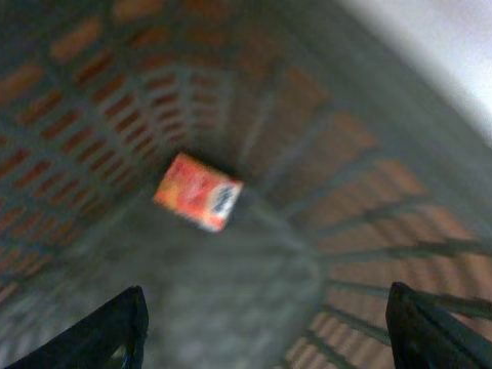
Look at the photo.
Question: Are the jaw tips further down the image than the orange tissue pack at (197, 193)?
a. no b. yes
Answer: b

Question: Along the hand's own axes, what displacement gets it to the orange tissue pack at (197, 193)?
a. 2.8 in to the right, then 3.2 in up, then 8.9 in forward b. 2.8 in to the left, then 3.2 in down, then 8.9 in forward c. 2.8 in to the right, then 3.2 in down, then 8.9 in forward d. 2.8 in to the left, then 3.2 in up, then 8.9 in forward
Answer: b

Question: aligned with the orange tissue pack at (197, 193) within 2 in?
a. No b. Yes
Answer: a

